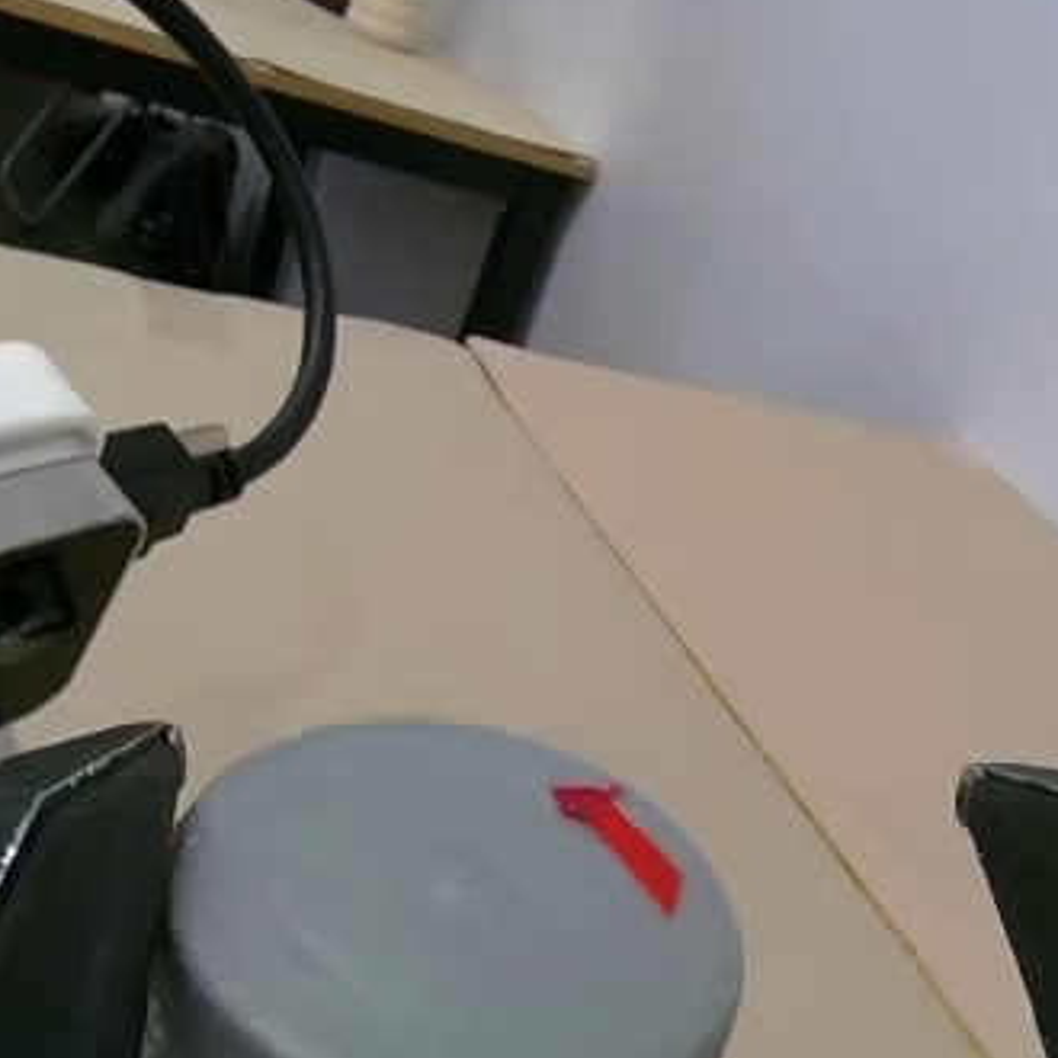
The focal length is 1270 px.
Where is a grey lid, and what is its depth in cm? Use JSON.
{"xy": [424, 985], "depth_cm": 8.7}
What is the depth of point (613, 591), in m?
0.532
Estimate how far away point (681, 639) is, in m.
0.514
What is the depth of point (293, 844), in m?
0.088
